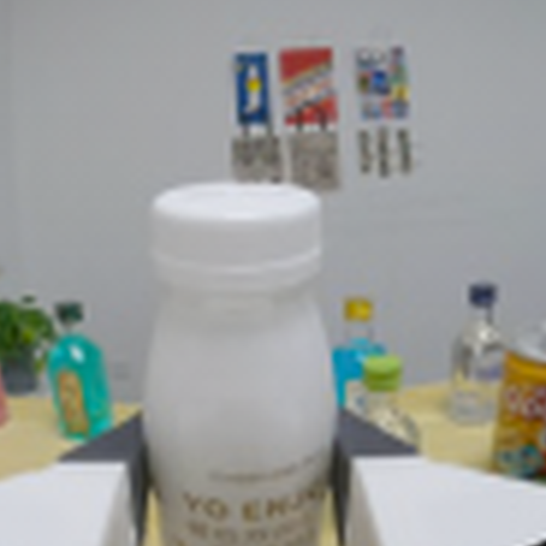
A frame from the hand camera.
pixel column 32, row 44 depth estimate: 1.86 m
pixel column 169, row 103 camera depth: 1.94 m
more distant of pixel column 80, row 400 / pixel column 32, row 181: pixel column 32, row 181
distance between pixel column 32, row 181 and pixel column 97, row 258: 0.43 m
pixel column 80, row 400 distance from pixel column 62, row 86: 1.93 m
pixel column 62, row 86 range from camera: 1.90 m
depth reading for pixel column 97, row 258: 2.07 m
